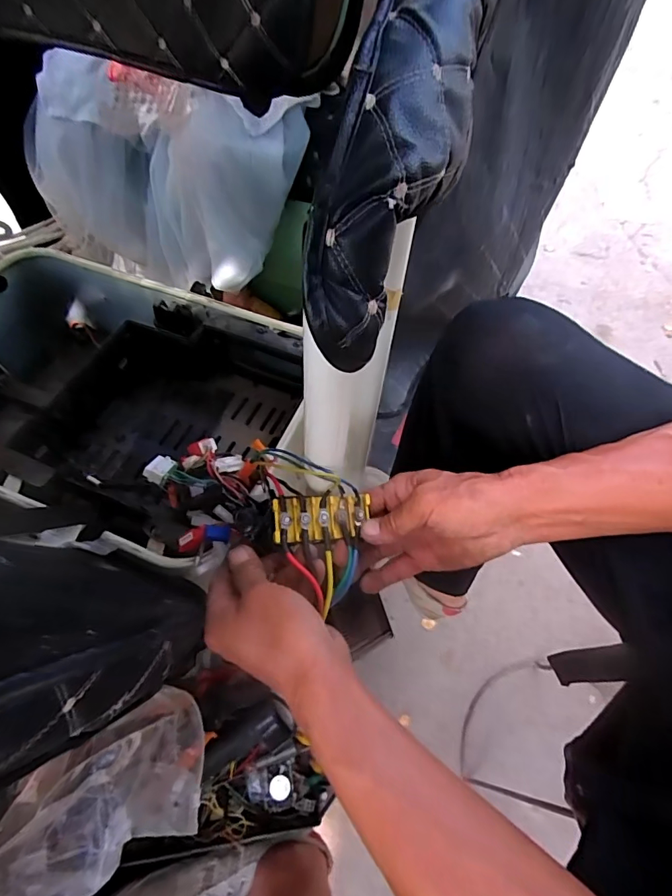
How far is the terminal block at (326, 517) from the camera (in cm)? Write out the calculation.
Opposite edges: (273, 522), (369, 516)
Actual size ≈ 8.3 cm
Apparent size = √((369 - 273)² + (522 - 516)²) = 96 px
Focal length ≈ 450 px
Depth = focal length · actual size / apparent size = 450 · 8.3 / 96 = 38.9 cm
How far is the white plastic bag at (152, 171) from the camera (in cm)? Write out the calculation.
Opposite edges: (24, 132), (294, 182)
Actual size ≈ 39.7 cm
Apparent size = √((294 - 24)² + (182 - 132)²) = 275 px
Depth = focal length · actual size / apparent size = 450 · 39.7 / 275 = 65.0 cm
